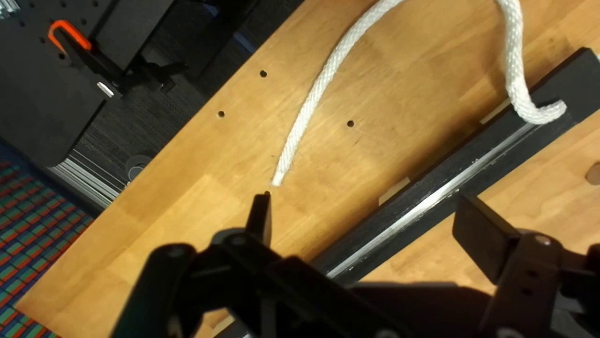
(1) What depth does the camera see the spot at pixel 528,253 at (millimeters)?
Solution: approximately 107 mm
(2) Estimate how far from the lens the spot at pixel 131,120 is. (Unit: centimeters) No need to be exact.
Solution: approximately 126 cm
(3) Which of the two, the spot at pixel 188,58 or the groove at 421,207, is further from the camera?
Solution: the spot at pixel 188,58
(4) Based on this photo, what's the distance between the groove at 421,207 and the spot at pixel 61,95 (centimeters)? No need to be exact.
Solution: approximately 48 cm
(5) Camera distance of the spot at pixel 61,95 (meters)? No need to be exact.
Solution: approximately 0.43 m
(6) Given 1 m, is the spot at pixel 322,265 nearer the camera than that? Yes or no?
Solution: yes
